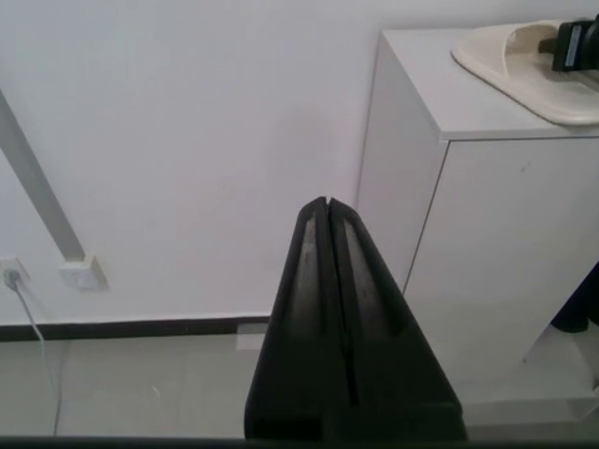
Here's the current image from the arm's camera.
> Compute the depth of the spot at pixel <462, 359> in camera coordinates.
63.2 centimetres, roughly.
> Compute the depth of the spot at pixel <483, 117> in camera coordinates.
34.7 centimetres, roughly.
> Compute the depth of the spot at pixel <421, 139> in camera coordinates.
38.7 centimetres, roughly.
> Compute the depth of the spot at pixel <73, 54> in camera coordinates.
53.3 centimetres, roughly.
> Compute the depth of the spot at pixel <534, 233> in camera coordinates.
43.3 centimetres, roughly.
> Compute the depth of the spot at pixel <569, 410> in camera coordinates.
87.0 centimetres, roughly.
